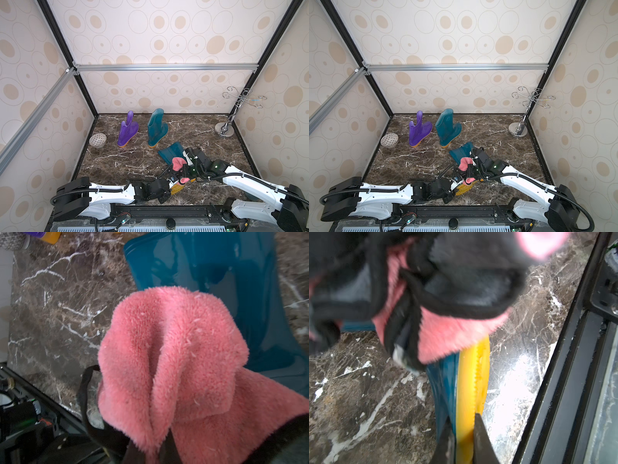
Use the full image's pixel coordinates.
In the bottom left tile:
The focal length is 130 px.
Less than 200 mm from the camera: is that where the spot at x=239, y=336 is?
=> Yes
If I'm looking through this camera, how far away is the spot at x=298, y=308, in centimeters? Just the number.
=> 14.0
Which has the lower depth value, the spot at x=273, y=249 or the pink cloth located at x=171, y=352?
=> pink cloth located at x=171, y=352
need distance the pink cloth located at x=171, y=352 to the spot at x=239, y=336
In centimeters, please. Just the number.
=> 4.4
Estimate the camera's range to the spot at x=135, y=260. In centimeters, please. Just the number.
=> 19.5
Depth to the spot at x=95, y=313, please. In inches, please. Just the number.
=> 10.5
